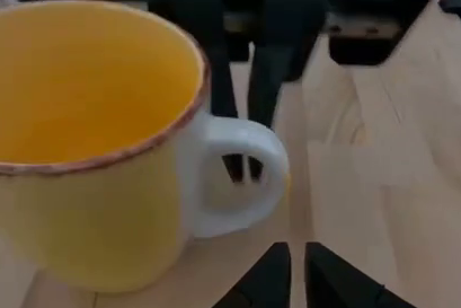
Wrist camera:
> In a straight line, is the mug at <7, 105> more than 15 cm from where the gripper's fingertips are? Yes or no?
no
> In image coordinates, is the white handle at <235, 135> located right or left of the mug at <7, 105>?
right
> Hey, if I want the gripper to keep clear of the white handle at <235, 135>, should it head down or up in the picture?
down
